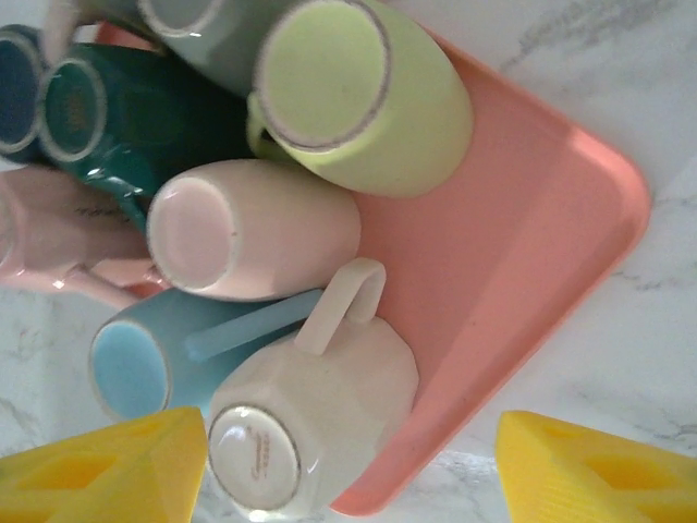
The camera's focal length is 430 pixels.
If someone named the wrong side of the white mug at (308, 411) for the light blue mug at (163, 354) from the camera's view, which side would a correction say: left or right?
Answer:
left
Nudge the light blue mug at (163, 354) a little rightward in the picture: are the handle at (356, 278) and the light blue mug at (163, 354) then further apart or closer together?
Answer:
closer together
